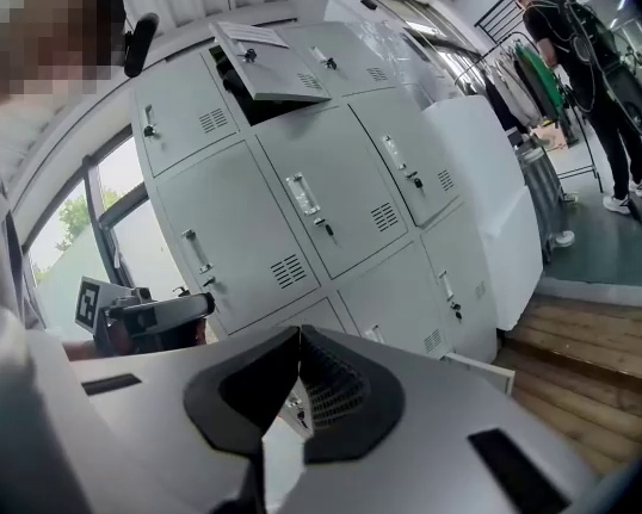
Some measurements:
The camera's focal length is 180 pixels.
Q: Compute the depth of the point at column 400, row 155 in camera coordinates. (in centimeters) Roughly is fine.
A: 47 centimeters.
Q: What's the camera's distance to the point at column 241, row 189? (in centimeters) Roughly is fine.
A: 38 centimeters.
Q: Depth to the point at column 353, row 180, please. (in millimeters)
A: 445 millimeters.
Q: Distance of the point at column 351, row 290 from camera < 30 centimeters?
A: No.
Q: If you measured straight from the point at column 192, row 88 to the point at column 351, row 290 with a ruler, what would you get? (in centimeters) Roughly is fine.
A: 75 centimeters.
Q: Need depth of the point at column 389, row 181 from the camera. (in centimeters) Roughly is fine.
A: 47 centimeters.
